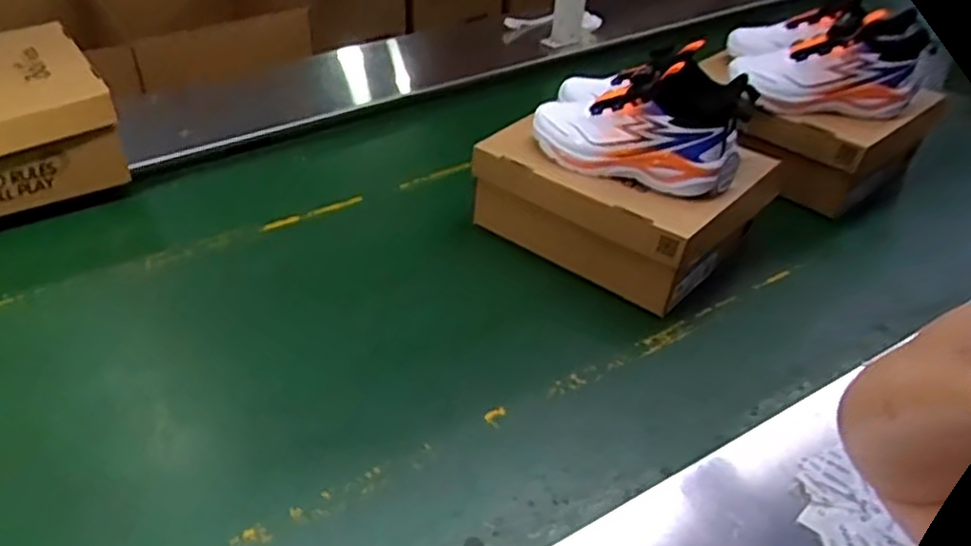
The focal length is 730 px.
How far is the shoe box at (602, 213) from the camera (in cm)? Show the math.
Opposite edges: (471, 153), (775, 198)
True span ≈ 39.6 cm
Apparent span = √((775 − 471)² + (198 − 153)²) = 307 px
Depth = focal length × true span / apparent span = 730 × 39.6 / 307 = 94.2 cm
